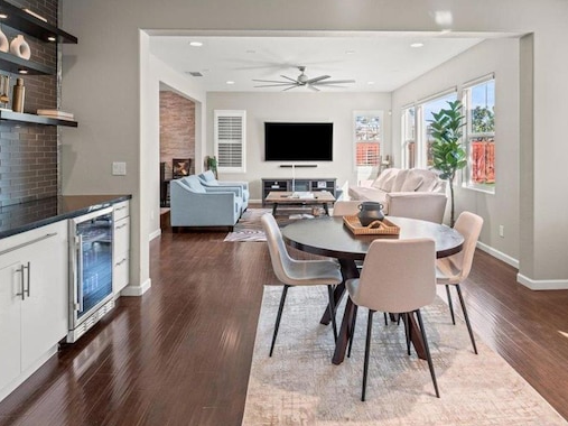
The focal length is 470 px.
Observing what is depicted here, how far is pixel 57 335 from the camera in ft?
9.34

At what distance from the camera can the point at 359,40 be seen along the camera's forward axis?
598 centimetres

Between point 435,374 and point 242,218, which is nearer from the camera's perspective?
point 435,374

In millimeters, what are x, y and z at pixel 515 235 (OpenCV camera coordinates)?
(2574, 254, 5103)

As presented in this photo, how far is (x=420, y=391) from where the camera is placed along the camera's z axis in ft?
7.92

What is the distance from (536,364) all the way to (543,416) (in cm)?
63

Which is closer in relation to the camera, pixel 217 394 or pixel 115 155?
pixel 217 394

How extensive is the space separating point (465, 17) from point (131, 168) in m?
3.25

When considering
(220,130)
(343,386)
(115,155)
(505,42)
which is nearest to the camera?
(343,386)

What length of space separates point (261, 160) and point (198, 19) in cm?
698

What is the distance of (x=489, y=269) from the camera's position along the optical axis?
503 centimetres

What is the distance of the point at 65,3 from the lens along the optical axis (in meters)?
4.07

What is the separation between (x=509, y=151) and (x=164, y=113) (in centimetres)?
792

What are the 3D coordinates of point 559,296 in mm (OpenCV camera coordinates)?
(2452, 742, 4089)

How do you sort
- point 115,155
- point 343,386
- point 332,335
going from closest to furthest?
point 343,386 < point 332,335 < point 115,155

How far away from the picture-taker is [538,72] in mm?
4147

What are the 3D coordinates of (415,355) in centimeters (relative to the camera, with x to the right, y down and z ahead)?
(81, 88, 286)

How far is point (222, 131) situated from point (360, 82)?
3.46 metres

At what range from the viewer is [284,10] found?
4054mm

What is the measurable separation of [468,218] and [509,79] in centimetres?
295

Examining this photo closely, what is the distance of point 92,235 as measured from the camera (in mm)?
3306

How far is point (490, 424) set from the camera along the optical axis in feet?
6.92

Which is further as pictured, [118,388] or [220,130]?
[220,130]
